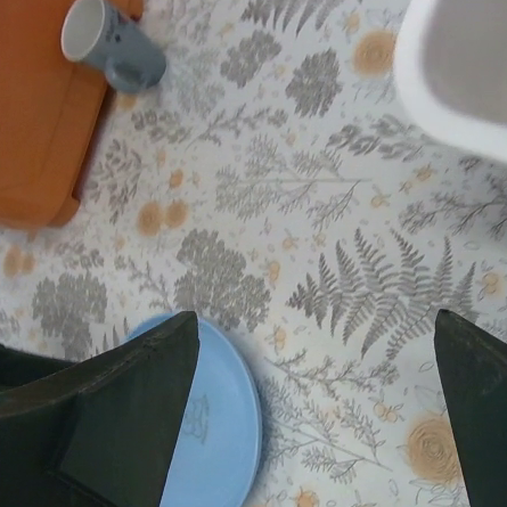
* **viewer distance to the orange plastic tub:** 44.9 centimeters
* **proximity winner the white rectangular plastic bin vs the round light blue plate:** the white rectangular plastic bin
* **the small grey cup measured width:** 6.3 centimeters
